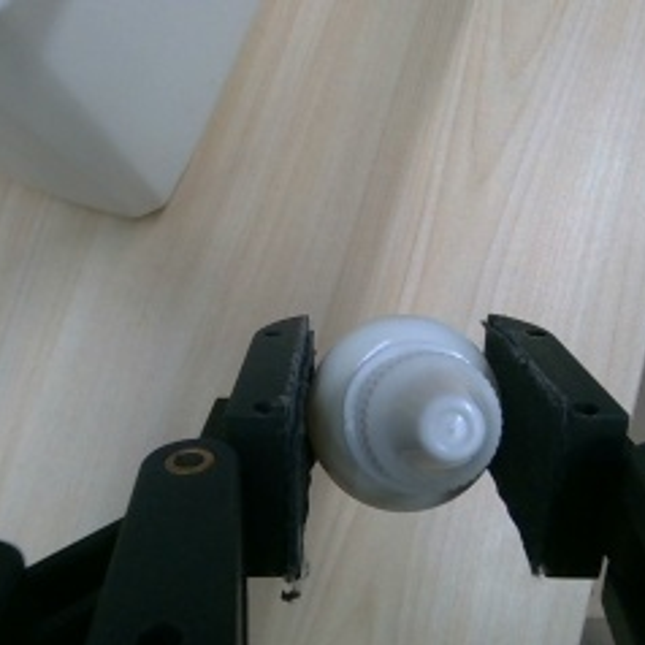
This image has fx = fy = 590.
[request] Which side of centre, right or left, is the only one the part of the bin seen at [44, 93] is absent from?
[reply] right
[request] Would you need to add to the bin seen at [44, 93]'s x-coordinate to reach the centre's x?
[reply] yes
